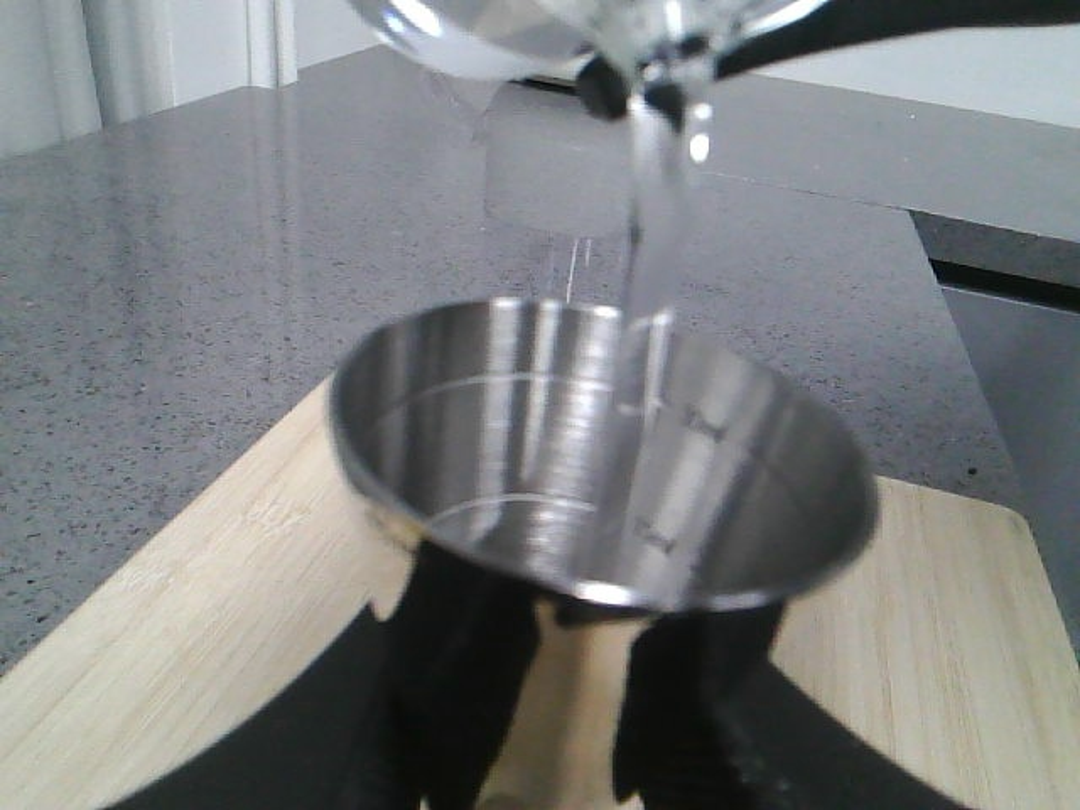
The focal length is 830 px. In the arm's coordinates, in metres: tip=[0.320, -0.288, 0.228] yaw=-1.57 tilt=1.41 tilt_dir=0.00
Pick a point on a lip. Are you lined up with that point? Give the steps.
Lip: pixel (650, 76)
Where the gripper would land, going straight down: (537, 607)
Offset right in the picture ≈ 0.006 m
Offset up in the picture ≈ 0.005 m
Picture right, in the arm's axes = (cos(yaw), sin(yaw)) = (cos(-1.57), sin(-1.57)) = (0.001, -1.000)
Picture up, in the arm's axes = (-sin(yaw), cos(yaw)) = (1.000, 0.001)
Move = offset right * picture right + offset up * picture up = 0.006 * (0.001, -1.000) + 0.005 * (1.000, 0.001) = (0.005, -0.006) m
New position = tip + move = (0.320, -0.288) + (0.005, -0.006) = (0.325, -0.294) m
Distance to move = sqrt(0.005^2 + (-0.006)^2) = 0.008 m
Lined up (within 0.02 m)? 0.008 < 0.02, so yes
